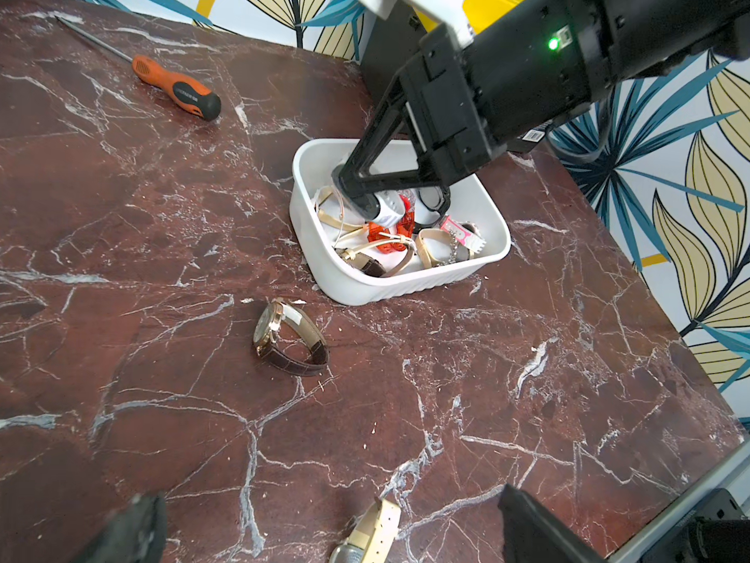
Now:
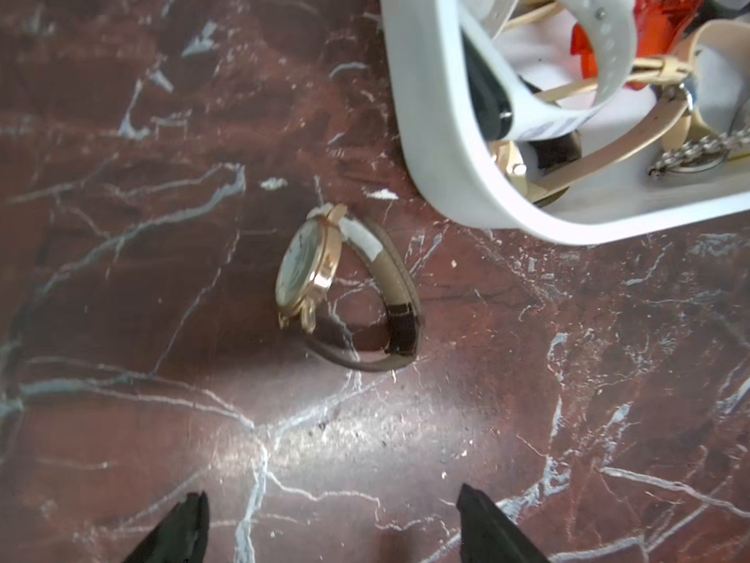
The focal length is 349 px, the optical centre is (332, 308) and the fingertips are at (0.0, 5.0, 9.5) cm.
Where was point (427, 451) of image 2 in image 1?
[351, 431]
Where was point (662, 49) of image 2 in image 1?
[406, 236]
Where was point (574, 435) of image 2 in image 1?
[435, 416]
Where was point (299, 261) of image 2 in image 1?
[264, 320]
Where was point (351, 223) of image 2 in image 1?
[284, 306]
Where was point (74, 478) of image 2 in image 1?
[138, 462]
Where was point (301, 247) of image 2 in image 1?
[264, 316]
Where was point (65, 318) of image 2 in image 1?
[142, 367]
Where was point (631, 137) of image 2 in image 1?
[403, 261]
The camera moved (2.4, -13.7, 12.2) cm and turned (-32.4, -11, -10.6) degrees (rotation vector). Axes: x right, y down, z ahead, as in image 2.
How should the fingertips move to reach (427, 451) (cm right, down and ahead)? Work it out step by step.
In image 1: (351, 431)
Lens distortion: small
With the camera's turn undone = (351, 431) rotated by (32.4, 11, 10.6) degrees = (415, 236)
Disparity in y = 236 - 451 = -215 px
Pixels from centre = 236 - 308 = -72 px
Depth = (focal length × move down - pixels from centre × move ahead) / disparity = (349 × (-13.7) - (-72) × 12.2) / (-215) = (-4781.3 - (-878.4)) / (-215) = -3902.9 / (-215) = 18.2 cm
Right of the camera ≈ 4.9 cm
Down from the camera ≈ 7.0 cm
Offset = (right, down, depth) - fingertips = (4.9, 7.0, 18.2) - (0.0, 5.0, 9.5) = (4.9, 2.0, 8.7) cm
Between the fingers? no
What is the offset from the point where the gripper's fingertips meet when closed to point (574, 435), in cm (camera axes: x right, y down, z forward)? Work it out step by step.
In image 1: (435, 416)
Lens distortion: small
With the camera's turn undone = (435, 416) rotated by (32.4, 11, 10.6) degrees = (506, 239)
Disparity in y = 239 - 435 = -196 px
Pixels from centre = 239 - 308 = -69 px
Depth = (focal length × move down - pixels from centre × move ahead) / disparity = (349 × (-13.7) - (-69) × 12.2) / (-196) = (-4781.3 - (-841.8)) / (-196) = -3939.5 / (-196) = 20.1 cm
Right of the camera ≈ 14.0 cm
Down from the camera ≈ 6.9 cm
Offset = (right, down, depth) - fingertips = (14.0, 6.9, 20.1) - (0.0, 5.0, 9.5) = (14.0, 1.9, 10.6) cm
Between the fingers? no
